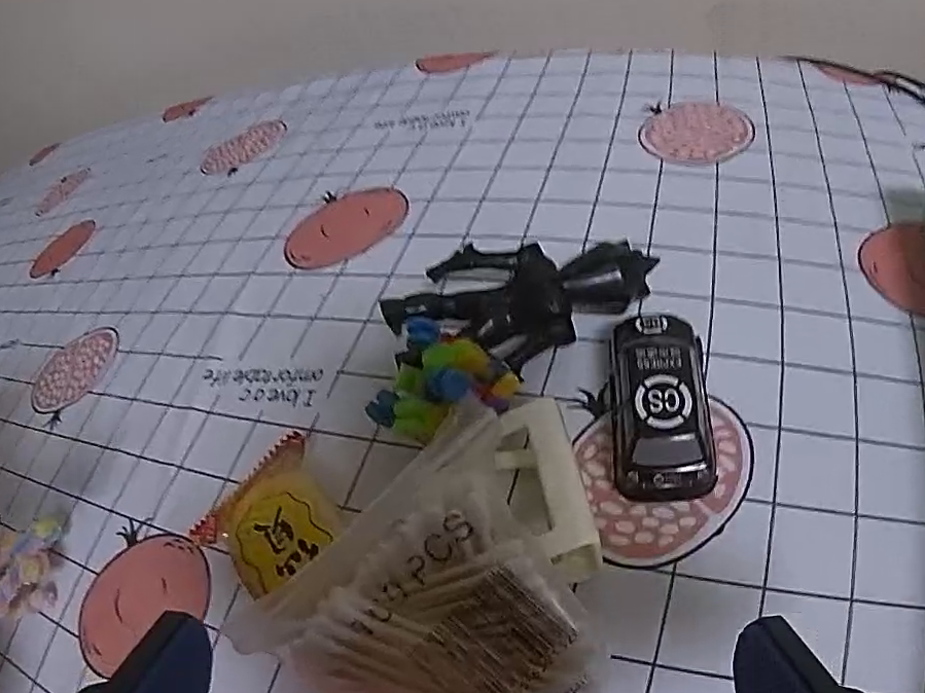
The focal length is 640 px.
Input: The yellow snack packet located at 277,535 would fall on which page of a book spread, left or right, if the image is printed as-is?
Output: Left.
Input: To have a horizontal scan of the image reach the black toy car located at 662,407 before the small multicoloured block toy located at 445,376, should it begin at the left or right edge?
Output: Right.
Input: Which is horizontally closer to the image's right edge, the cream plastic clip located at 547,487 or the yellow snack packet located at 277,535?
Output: The cream plastic clip.
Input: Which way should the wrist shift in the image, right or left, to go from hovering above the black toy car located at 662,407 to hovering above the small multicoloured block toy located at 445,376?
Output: Left.
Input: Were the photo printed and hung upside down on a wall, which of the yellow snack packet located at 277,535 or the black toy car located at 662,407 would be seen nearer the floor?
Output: The black toy car.
